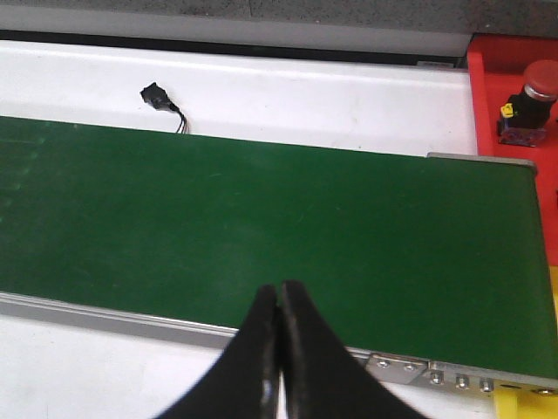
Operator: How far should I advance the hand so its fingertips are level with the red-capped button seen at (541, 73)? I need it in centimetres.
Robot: Approximately 26.2 centimetres
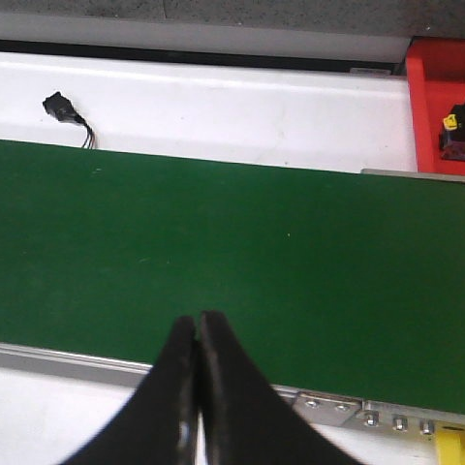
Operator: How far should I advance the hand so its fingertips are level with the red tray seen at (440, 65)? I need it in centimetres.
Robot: Approximately 35.8 centimetres
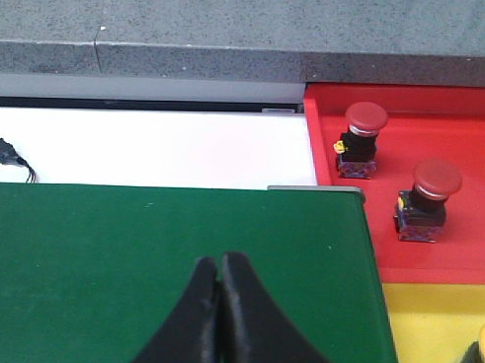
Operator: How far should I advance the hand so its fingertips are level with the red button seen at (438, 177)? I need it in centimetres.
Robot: Approximately 26.1 centimetres
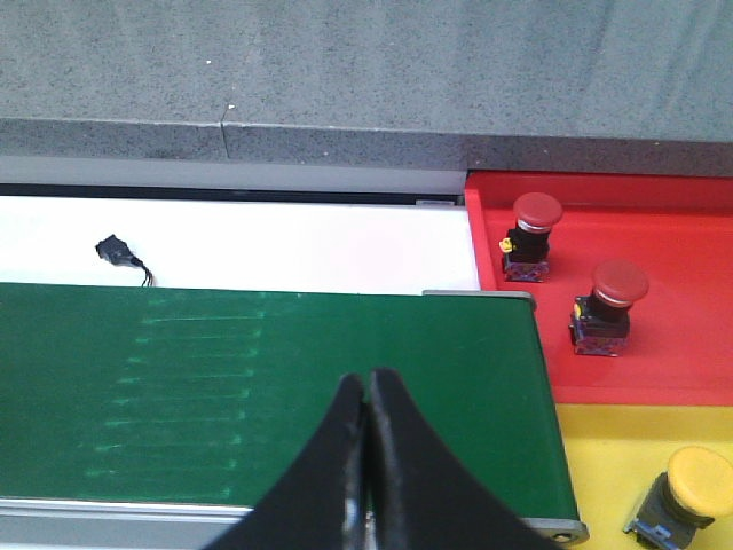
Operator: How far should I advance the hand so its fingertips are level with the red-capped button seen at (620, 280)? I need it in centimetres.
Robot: Approximately 26.5 centimetres
